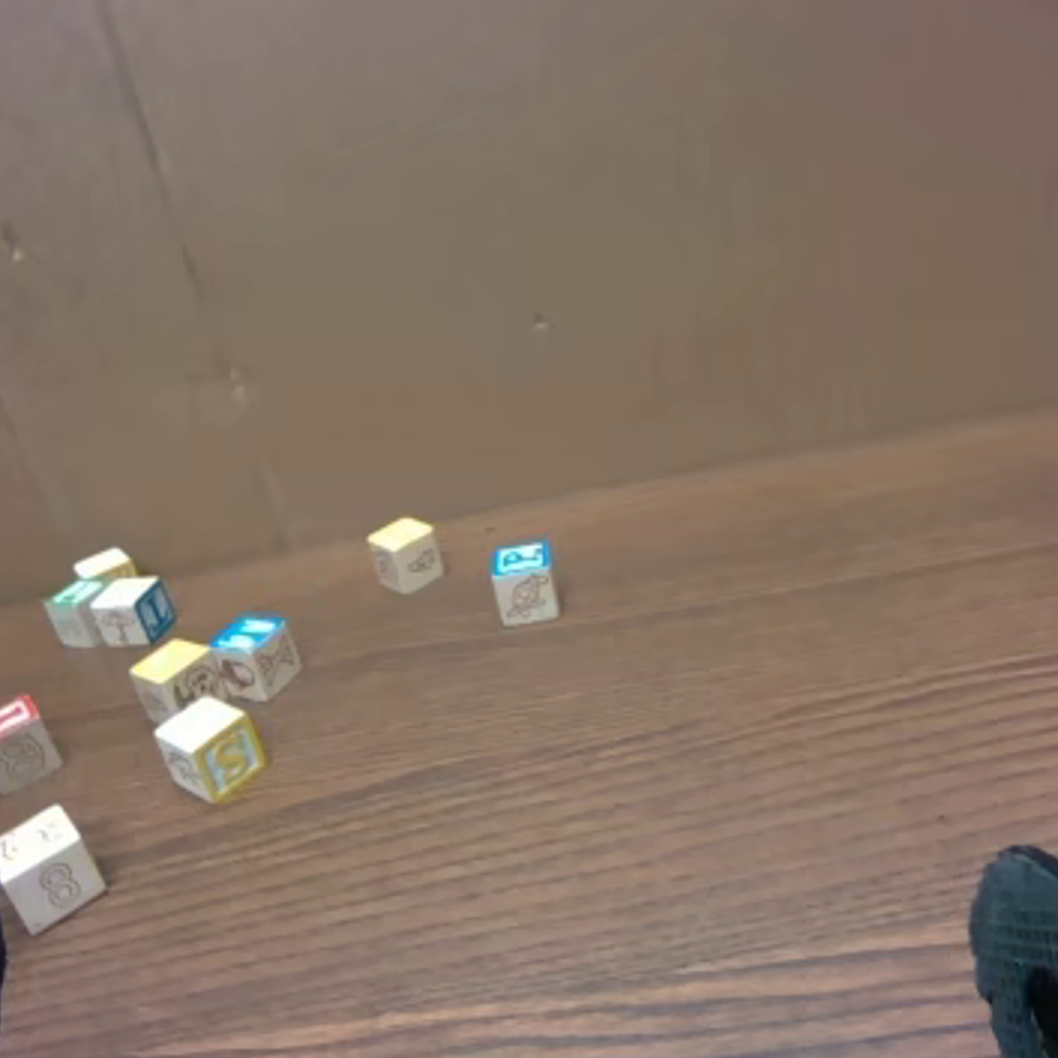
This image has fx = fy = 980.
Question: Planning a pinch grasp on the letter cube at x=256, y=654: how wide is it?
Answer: Approximately 0.036 meters

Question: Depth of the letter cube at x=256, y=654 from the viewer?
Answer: Approximately 0.473 meters

